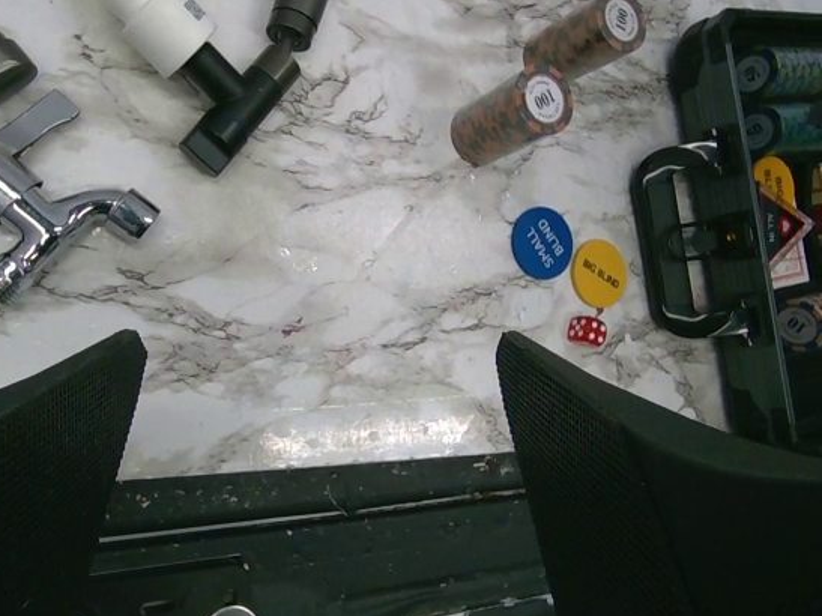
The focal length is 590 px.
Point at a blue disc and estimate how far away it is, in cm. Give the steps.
Pixel: (543, 244)
Endpoints: (542, 208), (542, 278)
Size in pixels = 278 − 208 = 70 px
Real size ≈ 4.7 cm
Distance = focal length × real size ÷ size in pixels = 590 × 4.7 ÷ 70 = 39.6 cm
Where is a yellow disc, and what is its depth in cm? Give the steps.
Pixel: (600, 271)
Endpoints: (598, 239), (598, 307)
Size in pixels = 307 − 239 = 68 px
Real size ≈ 4.7 cm
Distance = focal length × real size ÷ size in pixels = 590 × 4.7 ÷ 68 = 40.8 cm
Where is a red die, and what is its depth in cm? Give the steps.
Pixel: (586, 331)
Endpoints: (568, 327), (606, 333)
Size in pixels = √((606 − 568)² + (333 − 327)²) = 38 px
Real size ≈ 2.4 cm
Distance = focal length × real size ÷ size in pixels = 590 × 2.4 ÷ 38 = 37.3 cm
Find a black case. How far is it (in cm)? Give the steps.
Pixel: (773, 386)
Endpoints: (726, 9), (726, 410)
Size in pixels = 410 − 9 = 401 px
Real size ≈ 29.6 cm
Distance = focal length × real size ÷ size in pixels = 590 × 29.6 ÷ 401 = 43.6 cm
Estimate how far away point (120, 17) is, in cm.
27.3
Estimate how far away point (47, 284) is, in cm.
28.2
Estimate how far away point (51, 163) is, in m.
0.29
